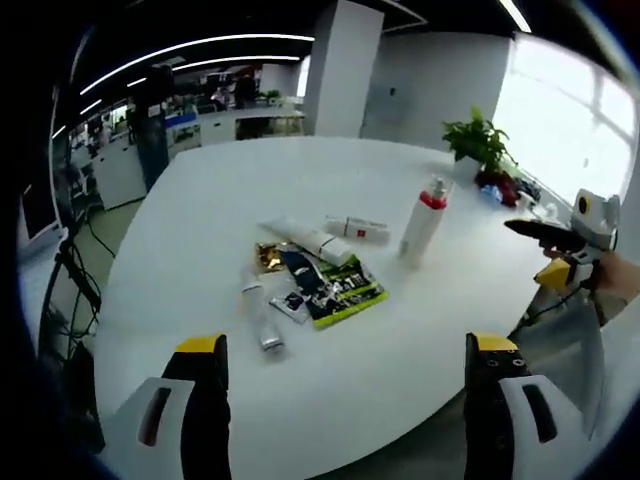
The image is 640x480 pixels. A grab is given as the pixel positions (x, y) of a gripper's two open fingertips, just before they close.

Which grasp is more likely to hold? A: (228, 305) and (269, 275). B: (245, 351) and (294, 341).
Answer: A

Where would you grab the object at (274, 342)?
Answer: [[240, 313], [275, 303]]

